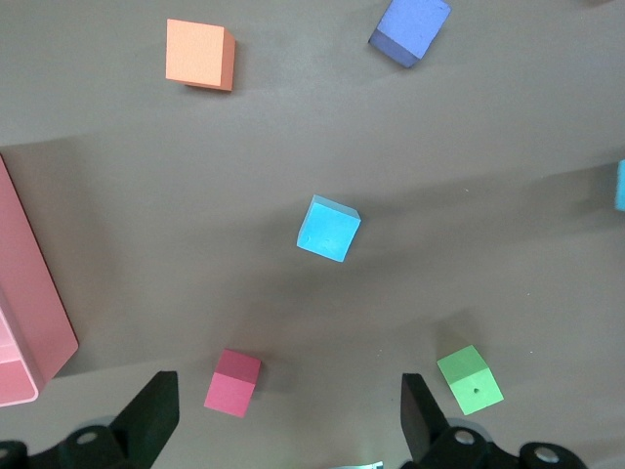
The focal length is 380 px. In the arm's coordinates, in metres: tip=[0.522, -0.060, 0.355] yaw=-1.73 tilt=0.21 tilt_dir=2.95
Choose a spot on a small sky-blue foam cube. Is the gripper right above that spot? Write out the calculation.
Small sky-blue foam cube: at (330, 224)
Going straight down, the gripper lands at: (307, 216)
Gap right in the image ≈ 0.027 m
Gap up in the image ≈ -0.010 m
Image right, in the arm's axes = (cos(yaw), sin(yaw)) = (cos(-1.73), sin(-1.73)) = (-0.159, -0.987)
Image up, in the arm's axes = (-sin(yaw), cos(yaw)) = (0.987, -0.159)
Move = gap right × image right + gap up × image up = 0.027 × (-0.159, -0.987) + (-0.010) × (0.987, -0.159) = (-0.014, -0.025) m
Goal = tip + move = (0.522, -0.060) + (-0.014, -0.025) = (0.508, -0.085) m
Distance to move = √((-0.014)² + (-0.025)²) = 0.029 m
Lined up (within 0.02 m)? 0.029 ≥ 0.02, so no
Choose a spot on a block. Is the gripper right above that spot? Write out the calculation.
Block: at (200, 49)
Going straight down, the gripper lands at: (307, 216)
Gap right in the image ≈ -0.110 m
Gap up in the image ≈ 0.186 m
Image right, in the arm's axes = (cos(yaw), sin(yaw)) = (cos(-1.73), sin(-1.73)) = (-0.159, -0.987)
Image up, in the arm's axes = (-sin(yaw), cos(yaw)) = (0.987, -0.159)
Move = gap right × image right + gap up × image up = -0.110 × (-0.159, -0.987) + 0.186 × (0.987, -0.159) = (0.201, 0.079) m
Goal = tip + move = (0.522, -0.060) + (0.201, 0.079) = (0.723, 0.019) m
Distance to move = √(0.201² + 0.079²) = 0.216 m
Lined up (within 0.02 m)? 0.216 ≥ 0.02, so no
